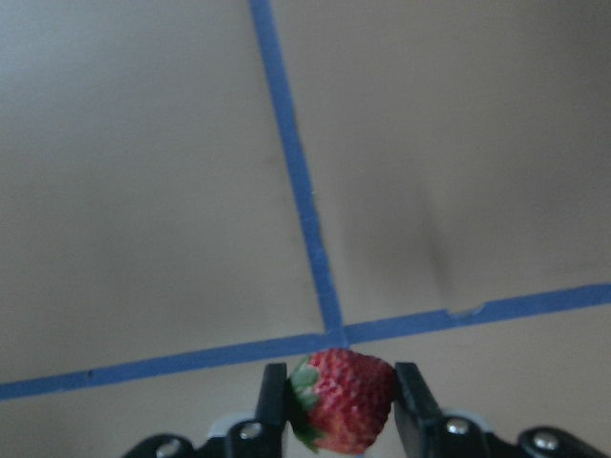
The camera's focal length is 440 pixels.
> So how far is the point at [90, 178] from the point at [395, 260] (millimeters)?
161 millimeters
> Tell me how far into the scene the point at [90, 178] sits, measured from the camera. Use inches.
9.0 inches
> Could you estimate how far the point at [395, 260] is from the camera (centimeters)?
20.7 centimeters
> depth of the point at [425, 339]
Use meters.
0.208 meters
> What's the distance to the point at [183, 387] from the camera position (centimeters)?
23.0 centimeters
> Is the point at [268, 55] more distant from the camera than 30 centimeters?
No
